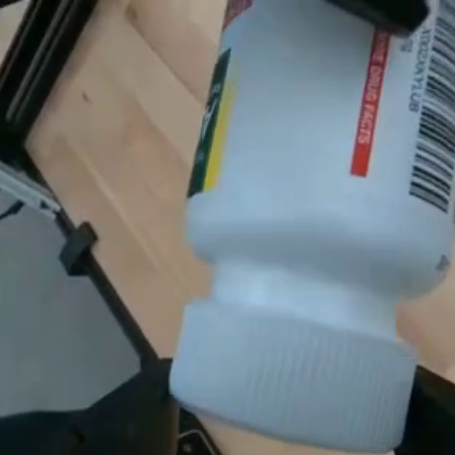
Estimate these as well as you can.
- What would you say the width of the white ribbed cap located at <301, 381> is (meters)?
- 0.019 meters
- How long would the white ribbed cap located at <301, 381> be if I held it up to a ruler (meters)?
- 0.041 meters
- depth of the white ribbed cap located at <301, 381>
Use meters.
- 0.081 meters
